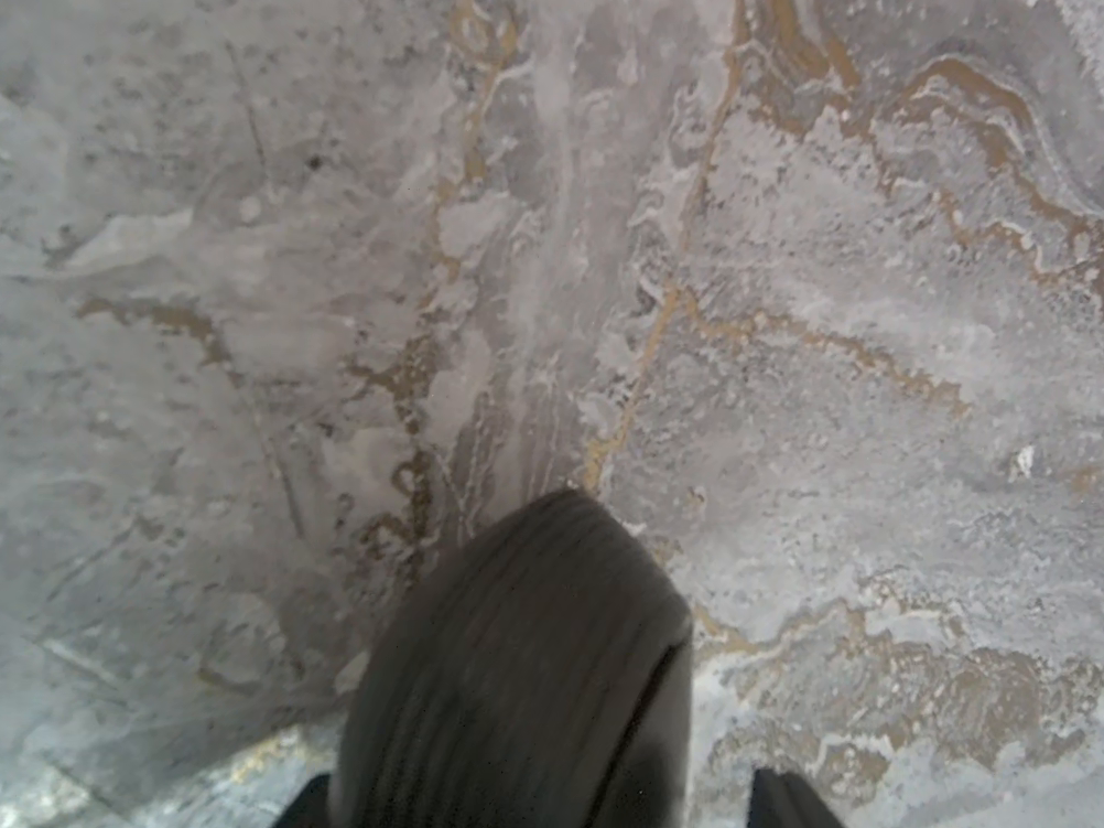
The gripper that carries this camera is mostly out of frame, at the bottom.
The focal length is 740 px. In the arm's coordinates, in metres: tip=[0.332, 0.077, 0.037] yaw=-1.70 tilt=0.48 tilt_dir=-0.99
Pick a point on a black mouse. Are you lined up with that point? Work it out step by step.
Black mouse: at (520, 710)
Where the gripper would land: (506, 696)
Offset right in the picture: about -0.011 m
Offset up in the picture: about 0.024 m
Picture right, in the arm's axes = (cos(yaw), sin(yaw)) = (cos(-1.70), sin(-1.70)) = (-0.129, -0.992)
Picture up, in the arm's axes = (-sin(yaw), cos(yaw)) = (0.992, -0.129)
Move = offset right * picture right + offset up * picture up = -0.011 * (-0.129, -0.992) + 0.024 * (0.992, -0.129) = (0.025, 0.008) m
Target = tip + move = (0.332, 0.077) + (0.025, 0.008) = (0.357, 0.085) m
Length of the move = sqrt(0.025^2 + 0.008^2) = 0.026 m
Lined up (within 0.02 m)? 0.026 >= 0.02, so no
